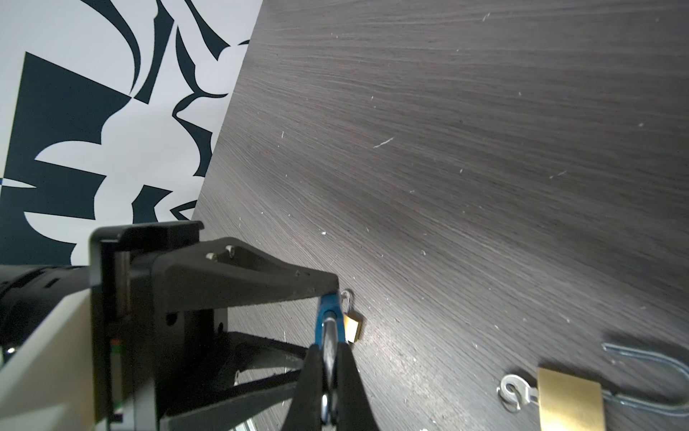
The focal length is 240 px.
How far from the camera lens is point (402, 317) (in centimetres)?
21.4

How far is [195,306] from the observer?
10.0cm

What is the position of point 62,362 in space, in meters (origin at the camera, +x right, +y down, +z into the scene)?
(-0.090, 0.046, 0.081)

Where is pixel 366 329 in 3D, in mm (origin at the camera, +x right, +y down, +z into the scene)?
(37, 102, 235)

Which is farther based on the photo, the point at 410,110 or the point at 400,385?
the point at 410,110

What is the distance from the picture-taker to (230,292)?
10.4 centimetres

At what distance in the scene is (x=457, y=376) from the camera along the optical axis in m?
0.181

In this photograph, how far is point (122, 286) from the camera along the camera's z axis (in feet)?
0.333

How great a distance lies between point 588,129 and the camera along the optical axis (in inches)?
6.05

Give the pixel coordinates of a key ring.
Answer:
[512,390]

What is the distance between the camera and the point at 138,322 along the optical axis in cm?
9.7

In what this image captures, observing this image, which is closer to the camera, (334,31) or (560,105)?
(560,105)

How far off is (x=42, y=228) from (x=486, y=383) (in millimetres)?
763

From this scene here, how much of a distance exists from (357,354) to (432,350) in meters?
0.075

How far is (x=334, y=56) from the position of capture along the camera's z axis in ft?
1.073

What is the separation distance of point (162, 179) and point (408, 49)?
1.942 ft

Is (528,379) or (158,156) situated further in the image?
(158,156)

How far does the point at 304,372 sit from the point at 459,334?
0.512 ft
